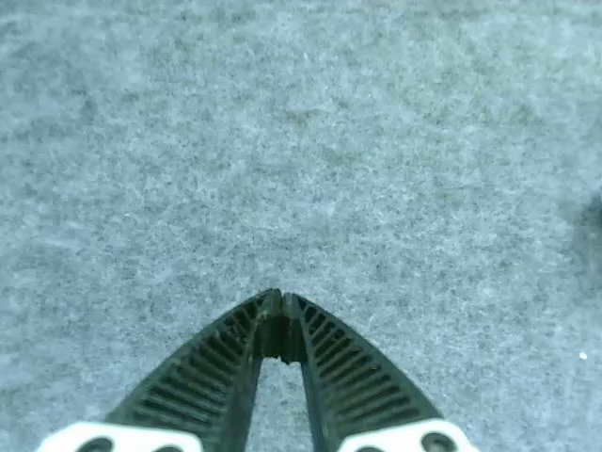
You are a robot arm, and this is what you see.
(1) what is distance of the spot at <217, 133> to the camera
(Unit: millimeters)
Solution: It's roughly 152 mm from the lens.
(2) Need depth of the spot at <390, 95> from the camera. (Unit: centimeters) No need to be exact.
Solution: That's 15 cm.
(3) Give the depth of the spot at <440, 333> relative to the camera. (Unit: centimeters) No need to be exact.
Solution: Its depth is about 14 cm.
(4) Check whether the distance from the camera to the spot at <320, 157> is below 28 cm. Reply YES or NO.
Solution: YES
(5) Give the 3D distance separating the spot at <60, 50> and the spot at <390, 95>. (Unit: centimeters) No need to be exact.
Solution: ~12 cm
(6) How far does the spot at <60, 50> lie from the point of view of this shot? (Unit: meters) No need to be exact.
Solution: 0.16 m.
